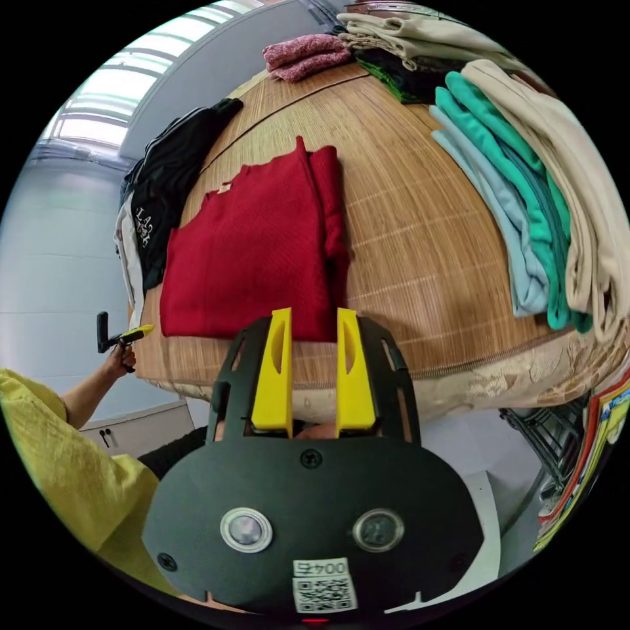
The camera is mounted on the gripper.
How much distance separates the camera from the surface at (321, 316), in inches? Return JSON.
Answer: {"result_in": 8.5}
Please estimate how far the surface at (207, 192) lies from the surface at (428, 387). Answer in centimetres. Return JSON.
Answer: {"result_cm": 66.7}
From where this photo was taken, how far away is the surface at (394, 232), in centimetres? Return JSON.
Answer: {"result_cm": 20.4}
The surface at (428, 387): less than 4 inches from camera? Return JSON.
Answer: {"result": false}
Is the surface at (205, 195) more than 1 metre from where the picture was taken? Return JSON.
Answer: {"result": false}
